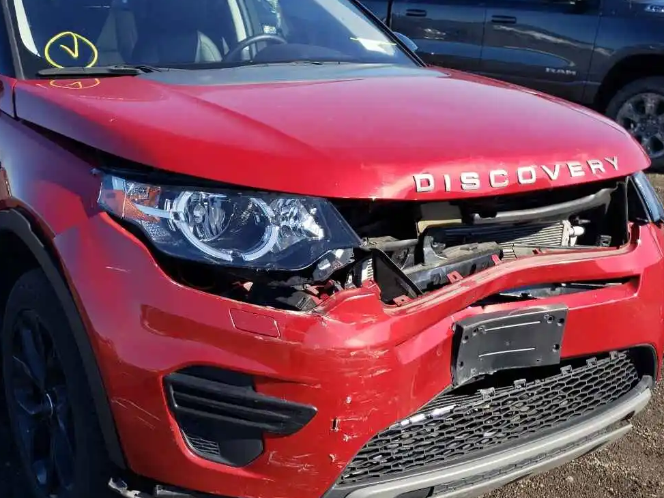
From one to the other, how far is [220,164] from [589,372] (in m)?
1.23

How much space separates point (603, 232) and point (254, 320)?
1.23 metres

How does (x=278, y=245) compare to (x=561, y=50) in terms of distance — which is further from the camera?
(x=561, y=50)

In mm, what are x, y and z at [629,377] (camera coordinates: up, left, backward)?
(-381, -878, -2677)

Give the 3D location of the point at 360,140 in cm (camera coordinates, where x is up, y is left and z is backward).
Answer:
(27, -7, -219)

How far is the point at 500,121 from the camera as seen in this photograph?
2.50m

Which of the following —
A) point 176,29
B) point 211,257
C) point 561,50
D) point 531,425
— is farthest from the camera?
point 561,50

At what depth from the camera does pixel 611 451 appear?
3.32 meters

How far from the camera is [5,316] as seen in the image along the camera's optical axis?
265cm

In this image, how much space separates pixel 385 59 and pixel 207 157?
1607mm

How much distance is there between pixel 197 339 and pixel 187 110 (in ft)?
2.25

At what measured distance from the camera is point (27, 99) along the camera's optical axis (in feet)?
8.29

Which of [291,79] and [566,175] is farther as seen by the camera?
[291,79]

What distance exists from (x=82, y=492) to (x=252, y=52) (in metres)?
1.72

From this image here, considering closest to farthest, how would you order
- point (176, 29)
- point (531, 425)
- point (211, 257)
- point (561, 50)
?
point (211, 257)
point (531, 425)
point (176, 29)
point (561, 50)

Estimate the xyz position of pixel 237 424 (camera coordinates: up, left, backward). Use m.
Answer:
(-0.41, 0.22, -2.02)

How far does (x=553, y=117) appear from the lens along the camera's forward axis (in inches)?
105

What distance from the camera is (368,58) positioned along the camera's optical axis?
3433 millimetres

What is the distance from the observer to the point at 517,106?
107 inches

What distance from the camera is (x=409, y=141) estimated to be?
2.22 m

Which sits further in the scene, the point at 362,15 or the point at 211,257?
the point at 362,15

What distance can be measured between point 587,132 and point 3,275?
1868mm

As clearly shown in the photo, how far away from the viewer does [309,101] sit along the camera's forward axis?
252cm
